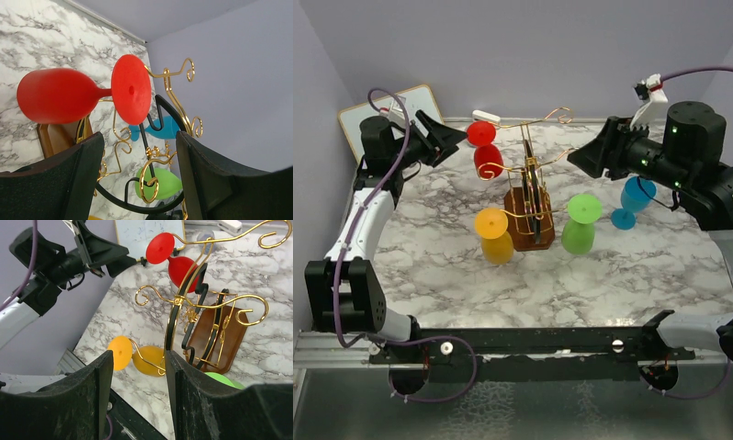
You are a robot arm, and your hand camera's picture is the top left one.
- camera range to the spot at pixel [63, 85]: 21.4 centimeters
- farther one between the spot at pixel [130, 132] and the spot at pixel [131, 86]: The spot at pixel [130, 132]
- farther from camera (the spot at pixel [121, 161] vs the spot at pixel [168, 10]): The spot at pixel [168, 10]
- the spot at pixel [63, 85] to the spot at pixel [104, 80] straight line: 36.9 centimeters
- lens-to-spot at pixel [104, 80] distance: 57.4 centimeters
